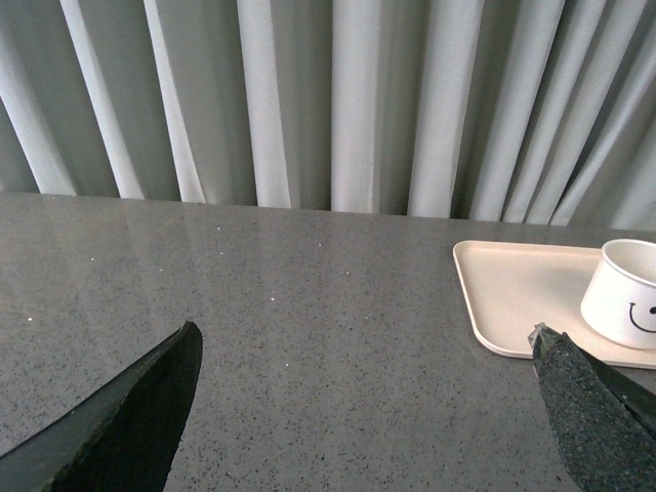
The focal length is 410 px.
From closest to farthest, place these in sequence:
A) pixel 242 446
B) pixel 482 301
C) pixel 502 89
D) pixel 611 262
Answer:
pixel 242 446 < pixel 611 262 < pixel 482 301 < pixel 502 89

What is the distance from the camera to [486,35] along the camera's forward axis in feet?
1.767

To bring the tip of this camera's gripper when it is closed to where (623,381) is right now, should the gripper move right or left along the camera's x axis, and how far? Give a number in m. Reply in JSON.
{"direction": "right", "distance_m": 0.048}

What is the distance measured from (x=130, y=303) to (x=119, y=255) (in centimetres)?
12.6

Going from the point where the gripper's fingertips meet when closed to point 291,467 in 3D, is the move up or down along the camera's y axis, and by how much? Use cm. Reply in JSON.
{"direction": "down", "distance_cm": 14.3}

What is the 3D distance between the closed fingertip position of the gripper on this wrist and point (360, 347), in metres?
0.330

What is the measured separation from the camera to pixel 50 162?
70.7cm

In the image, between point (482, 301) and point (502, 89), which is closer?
point (482, 301)

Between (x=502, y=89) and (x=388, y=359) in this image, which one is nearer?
(x=388, y=359)

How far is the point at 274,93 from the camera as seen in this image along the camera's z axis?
0.583 metres

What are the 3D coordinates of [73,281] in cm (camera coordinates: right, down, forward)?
(-32.7, 3.7, 52.2)

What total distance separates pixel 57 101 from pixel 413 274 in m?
0.638

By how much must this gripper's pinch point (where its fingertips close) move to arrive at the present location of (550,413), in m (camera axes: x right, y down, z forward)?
(0.042, 0.015, -0.010)

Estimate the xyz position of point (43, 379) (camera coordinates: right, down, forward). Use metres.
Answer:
(-0.268, 0.120, 0.382)

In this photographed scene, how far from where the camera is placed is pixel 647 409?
0.070 metres

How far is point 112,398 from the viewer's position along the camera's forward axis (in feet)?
0.234

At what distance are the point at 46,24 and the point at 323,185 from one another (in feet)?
1.571

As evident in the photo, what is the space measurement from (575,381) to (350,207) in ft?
2.041

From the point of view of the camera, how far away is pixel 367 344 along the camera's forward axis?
0.424 metres

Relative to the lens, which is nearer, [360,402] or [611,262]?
[360,402]

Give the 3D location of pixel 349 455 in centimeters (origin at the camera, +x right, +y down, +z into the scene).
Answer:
(1.7, 16.0, 32.0)

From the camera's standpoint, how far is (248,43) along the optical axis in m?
0.554

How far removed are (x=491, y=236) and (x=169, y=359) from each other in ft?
2.040

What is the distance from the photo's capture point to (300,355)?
41.2cm

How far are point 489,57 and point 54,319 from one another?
25.22 inches

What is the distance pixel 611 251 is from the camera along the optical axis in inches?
16.96

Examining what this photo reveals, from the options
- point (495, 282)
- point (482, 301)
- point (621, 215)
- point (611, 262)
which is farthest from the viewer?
point (621, 215)
